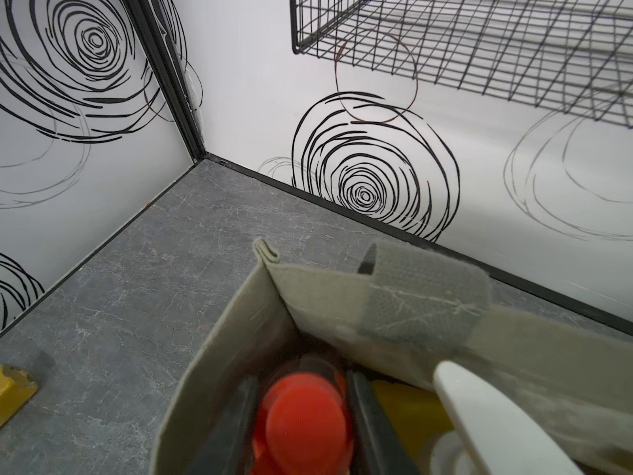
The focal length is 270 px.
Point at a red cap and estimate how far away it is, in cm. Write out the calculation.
Position in the image: (306, 428)
Endpoints: (265, 429), (345, 420)
Span in pixels = sqrt((345 - 265)^2 + (429 - 420)^2) = 81 px
Physical span: about 2.2 cm
Distance from the camera = focal length * physical span / span in pixels = 270 * 2.2 / 81 = 7.3 cm
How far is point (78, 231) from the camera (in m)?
0.513
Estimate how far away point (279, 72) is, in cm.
44.2
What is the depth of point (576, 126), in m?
0.287
